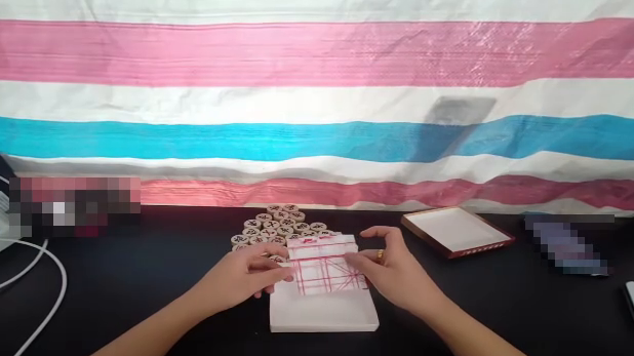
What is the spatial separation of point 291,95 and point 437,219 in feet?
1.10

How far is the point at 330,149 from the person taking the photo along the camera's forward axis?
0.49m

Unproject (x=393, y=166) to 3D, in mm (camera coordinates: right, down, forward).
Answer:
(110, -18, 503)

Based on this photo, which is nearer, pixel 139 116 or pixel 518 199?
pixel 139 116

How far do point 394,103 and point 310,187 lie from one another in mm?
200

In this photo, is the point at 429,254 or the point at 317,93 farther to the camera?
the point at 429,254

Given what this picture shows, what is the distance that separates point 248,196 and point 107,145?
0.22m

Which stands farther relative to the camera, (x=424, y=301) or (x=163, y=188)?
(x=163, y=188)

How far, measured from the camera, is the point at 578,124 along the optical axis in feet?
1.61

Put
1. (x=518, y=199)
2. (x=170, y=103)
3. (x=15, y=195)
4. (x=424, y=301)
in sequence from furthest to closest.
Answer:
(x=518, y=199) > (x=15, y=195) > (x=170, y=103) > (x=424, y=301)

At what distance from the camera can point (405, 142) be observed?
1.545 feet

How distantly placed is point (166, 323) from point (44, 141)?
40.1 centimetres

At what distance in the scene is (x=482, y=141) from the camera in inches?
19.84

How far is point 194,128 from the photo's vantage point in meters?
0.43

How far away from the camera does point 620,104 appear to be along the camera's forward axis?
472mm

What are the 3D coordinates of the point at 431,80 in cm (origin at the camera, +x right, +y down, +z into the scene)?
(12.4, -13.5, 41.1)

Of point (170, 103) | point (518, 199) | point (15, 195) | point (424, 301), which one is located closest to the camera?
point (424, 301)

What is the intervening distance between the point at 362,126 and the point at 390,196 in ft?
0.59

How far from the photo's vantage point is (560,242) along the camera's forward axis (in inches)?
19.98

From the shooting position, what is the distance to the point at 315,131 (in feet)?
1.49

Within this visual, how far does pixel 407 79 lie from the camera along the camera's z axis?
0.41 metres

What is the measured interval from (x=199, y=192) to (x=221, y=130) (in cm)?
16.9

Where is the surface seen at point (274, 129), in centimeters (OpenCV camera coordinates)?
(-5.6, -7.8, 44.8)
